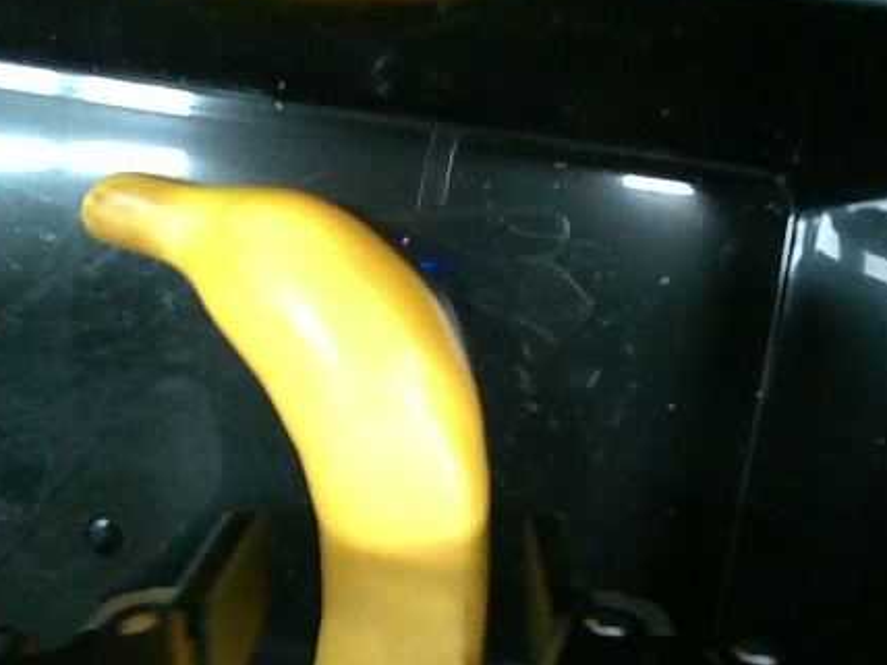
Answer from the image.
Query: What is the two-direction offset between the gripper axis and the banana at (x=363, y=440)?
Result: Left: 0.00 meters, up: 0.04 meters.
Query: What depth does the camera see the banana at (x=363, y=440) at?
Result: 0.14 meters.
